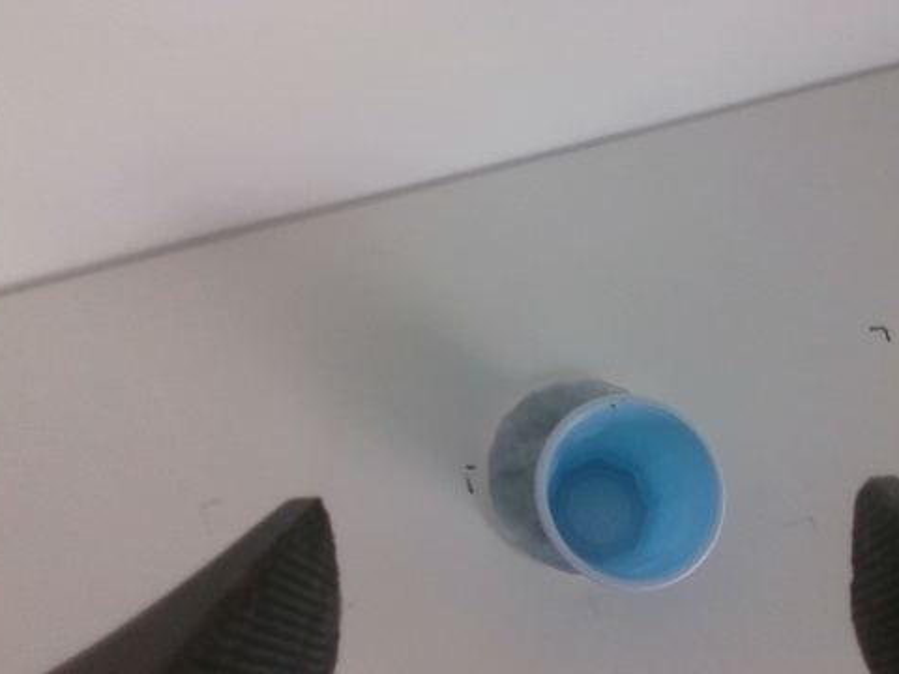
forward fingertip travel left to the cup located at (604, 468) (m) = 0.24
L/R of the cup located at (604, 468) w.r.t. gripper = right
